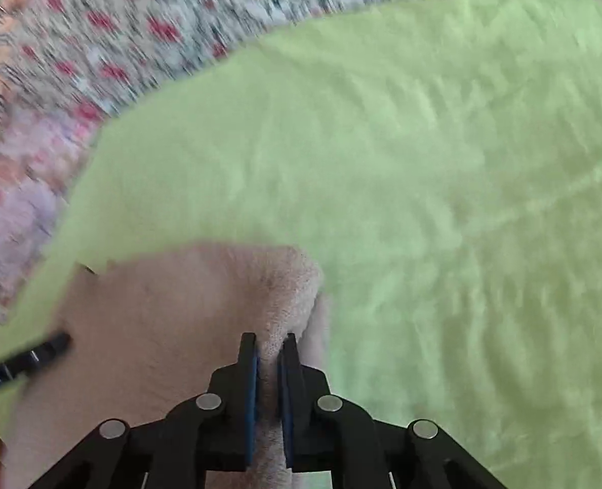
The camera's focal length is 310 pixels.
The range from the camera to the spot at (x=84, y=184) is 409mm.
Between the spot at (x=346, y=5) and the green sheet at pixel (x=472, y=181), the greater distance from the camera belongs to the spot at (x=346, y=5).
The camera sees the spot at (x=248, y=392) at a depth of 82mm.
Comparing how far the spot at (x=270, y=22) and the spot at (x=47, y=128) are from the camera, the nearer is the spot at (x=270, y=22).
